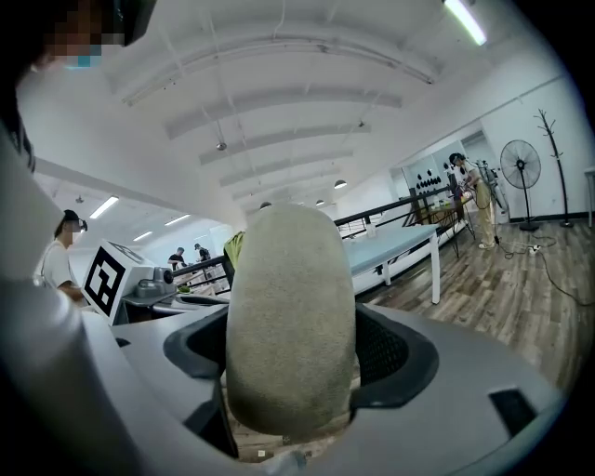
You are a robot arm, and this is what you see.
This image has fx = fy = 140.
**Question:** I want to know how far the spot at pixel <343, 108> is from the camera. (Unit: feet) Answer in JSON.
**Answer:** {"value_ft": 9.0}

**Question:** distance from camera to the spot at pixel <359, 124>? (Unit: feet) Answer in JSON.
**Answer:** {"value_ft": 8.2}

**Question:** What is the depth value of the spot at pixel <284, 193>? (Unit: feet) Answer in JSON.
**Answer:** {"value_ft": 21.9}

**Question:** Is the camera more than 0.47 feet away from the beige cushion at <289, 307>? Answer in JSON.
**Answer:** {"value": false}

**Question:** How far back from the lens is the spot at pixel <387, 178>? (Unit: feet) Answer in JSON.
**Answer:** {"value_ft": 14.3}

